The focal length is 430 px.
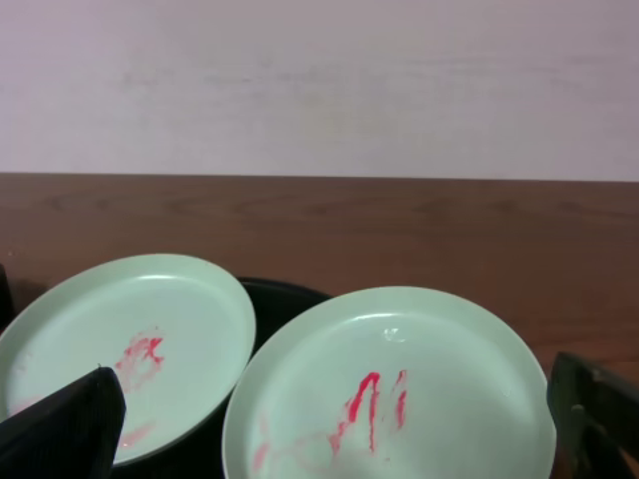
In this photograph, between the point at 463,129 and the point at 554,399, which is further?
the point at 463,129

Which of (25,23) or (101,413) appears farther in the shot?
(25,23)

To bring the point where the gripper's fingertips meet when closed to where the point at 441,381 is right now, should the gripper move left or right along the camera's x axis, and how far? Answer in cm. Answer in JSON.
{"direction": "right", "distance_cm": 7.5}

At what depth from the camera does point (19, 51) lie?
1.999 feet

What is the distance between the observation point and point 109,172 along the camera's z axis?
0.689m

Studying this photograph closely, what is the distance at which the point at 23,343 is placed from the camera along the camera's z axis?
318 mm

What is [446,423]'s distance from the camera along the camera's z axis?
24.4 centimetres

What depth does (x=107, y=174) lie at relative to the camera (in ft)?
2.271

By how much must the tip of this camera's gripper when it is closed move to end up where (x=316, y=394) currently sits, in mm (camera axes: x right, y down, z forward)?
(-2, 65, 181)

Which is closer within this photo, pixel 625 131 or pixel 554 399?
pixel 554 399

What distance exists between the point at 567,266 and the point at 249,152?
1.435 feet

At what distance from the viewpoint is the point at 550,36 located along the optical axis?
540mm

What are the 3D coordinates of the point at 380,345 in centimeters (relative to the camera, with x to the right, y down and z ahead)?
(4.2, 7.2, 29.6)

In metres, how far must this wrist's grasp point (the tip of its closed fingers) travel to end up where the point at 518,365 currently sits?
0.198

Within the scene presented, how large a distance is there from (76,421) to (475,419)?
0.221m

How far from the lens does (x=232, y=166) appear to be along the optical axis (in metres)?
0.653

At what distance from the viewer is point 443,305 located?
0.966ft

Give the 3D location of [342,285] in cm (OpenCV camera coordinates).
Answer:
(2.2, 4.4, 41.2)

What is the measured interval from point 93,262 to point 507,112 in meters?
0.555

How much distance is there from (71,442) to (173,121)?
610 millimetres

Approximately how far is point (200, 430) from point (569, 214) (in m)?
0.476

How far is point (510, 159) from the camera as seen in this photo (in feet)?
2.034

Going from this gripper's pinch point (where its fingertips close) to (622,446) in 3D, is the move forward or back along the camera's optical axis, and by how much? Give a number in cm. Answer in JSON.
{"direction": "back", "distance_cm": 2.3}

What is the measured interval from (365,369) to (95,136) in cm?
58.3

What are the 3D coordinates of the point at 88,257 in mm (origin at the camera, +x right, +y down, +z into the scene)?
(-257, 20, 481)
